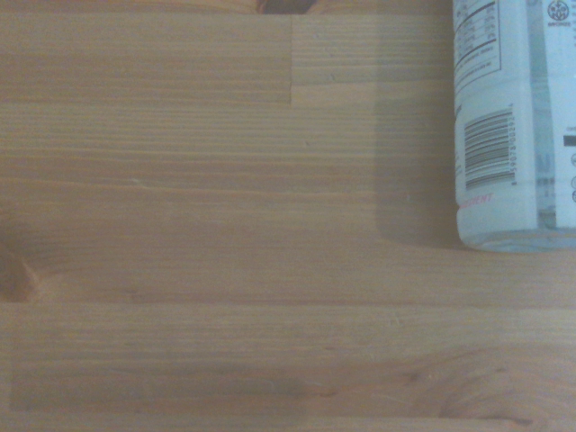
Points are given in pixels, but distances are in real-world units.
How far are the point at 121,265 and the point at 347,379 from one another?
0.119m

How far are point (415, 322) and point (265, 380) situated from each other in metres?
0.074

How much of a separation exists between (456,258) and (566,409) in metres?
0.081

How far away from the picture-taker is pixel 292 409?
0.815ft

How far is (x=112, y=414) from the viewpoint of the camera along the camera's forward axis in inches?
9.85

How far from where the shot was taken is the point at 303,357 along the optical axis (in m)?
0.252

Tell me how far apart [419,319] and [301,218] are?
0.072m

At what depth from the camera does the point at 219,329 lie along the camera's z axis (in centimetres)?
25.5

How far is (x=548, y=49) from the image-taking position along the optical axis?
0.222 m

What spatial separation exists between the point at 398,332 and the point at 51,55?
0.218m

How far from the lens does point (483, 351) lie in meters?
0.250

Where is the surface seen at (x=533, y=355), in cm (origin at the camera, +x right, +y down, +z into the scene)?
(11.1, 6.3, 24.9)

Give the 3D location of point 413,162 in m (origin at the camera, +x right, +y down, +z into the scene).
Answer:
(0.061, -0.026, 0.265)

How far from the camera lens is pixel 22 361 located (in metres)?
0.255

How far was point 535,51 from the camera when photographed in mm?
223

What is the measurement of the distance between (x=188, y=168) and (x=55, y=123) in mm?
70

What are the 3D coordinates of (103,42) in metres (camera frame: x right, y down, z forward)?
(-0.093, -0.087, 0.277)

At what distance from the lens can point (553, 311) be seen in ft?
0.826
